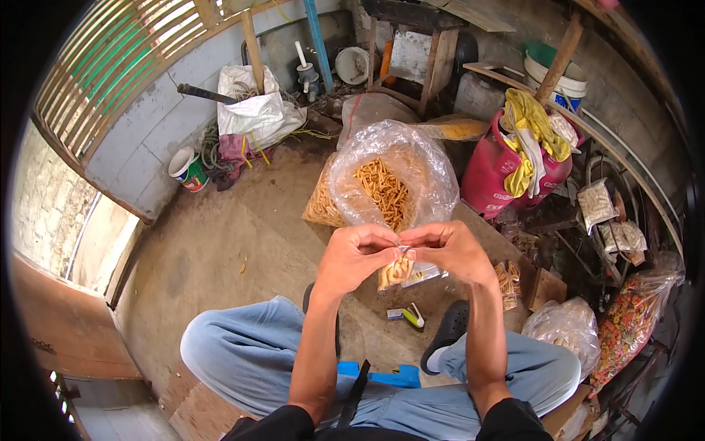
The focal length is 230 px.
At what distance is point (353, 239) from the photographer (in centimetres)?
30.0

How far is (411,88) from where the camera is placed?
4.293ft

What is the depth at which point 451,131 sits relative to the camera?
2.162 feet

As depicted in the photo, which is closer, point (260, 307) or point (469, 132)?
point (260, 307)

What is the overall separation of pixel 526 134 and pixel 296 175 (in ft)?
2.899

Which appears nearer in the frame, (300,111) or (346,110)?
(346,110)

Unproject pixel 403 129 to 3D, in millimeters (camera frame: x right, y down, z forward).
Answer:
(131, -275, 572)

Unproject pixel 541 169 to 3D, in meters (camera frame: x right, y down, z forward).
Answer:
(0.558, -0.181, 0.488)

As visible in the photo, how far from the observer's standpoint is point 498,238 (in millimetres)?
766

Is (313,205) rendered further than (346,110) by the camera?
No

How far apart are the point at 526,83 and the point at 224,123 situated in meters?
1.347

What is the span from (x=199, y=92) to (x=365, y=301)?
0.922 m

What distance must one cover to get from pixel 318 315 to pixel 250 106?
2.850 ft

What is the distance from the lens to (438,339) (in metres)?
0.633

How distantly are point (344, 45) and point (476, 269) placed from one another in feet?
5.590

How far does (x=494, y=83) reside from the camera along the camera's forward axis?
0.754 m

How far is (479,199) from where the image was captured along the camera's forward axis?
73.3cm

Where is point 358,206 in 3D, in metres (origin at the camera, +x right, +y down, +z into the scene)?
(0.007, -0.058, 0.591)

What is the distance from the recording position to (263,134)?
949 millimetres

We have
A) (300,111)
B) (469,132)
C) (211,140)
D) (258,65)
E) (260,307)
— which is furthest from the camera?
(300,111)

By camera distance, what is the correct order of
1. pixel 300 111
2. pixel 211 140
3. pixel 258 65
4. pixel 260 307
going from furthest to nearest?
pixel 300 111 > pixel 211 140 > pixel 258 65 > pixel 260 307

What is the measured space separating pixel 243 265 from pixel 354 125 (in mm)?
713

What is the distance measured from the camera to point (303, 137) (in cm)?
102.5
